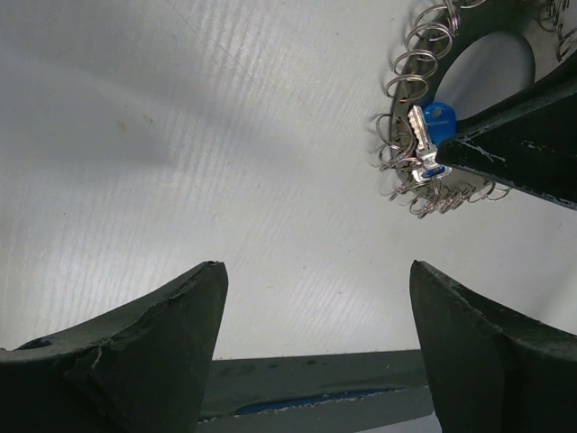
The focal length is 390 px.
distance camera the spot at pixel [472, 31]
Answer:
215 millimetres.
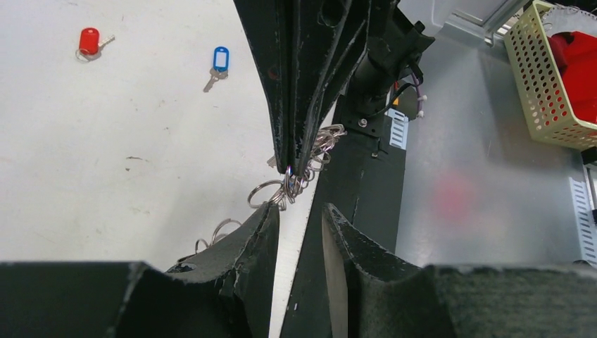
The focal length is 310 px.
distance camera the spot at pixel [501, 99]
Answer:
596 millimetres.
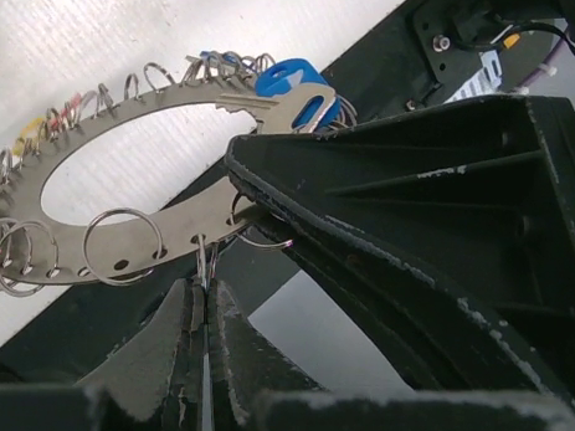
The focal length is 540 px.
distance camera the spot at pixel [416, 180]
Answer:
137 millimetres.
